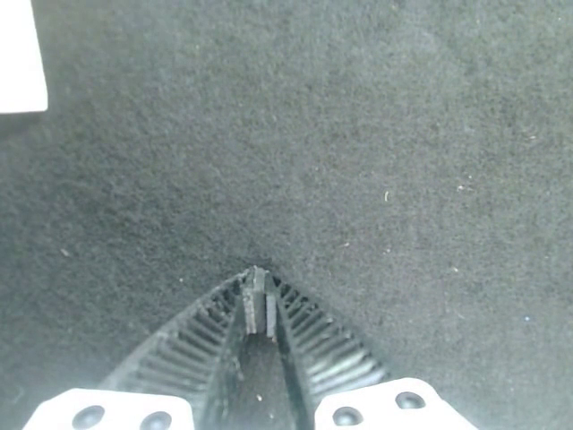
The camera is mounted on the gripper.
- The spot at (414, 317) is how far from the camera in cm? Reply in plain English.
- Estimated at 13.1 centimetres.
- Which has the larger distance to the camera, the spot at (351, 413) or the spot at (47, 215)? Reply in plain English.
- My answer is the spot at (47, 215).
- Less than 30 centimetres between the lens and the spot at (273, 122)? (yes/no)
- yes
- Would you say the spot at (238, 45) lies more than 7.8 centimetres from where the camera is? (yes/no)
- yes
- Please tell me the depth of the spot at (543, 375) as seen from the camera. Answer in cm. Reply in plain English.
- The camera is 13.7 centimetres from the spot at (543, 375).
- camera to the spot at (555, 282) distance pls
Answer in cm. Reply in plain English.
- I'd say 13.1 centimetres.
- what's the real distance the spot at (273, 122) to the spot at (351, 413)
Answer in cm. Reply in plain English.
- Somewhere around 8.2 centimetres.
